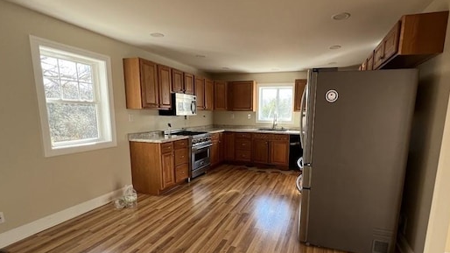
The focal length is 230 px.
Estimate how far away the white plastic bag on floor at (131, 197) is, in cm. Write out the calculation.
Edges: (129, 185), (130, 207)
Real size ≈ 32.7 cm
Apparent size = √((130 − 129)² + (207 − 185)²) = 22 px
Distance from the camera = focal length × real size / apparent size = 230 × 32.7 / 22 = 341.9 cm
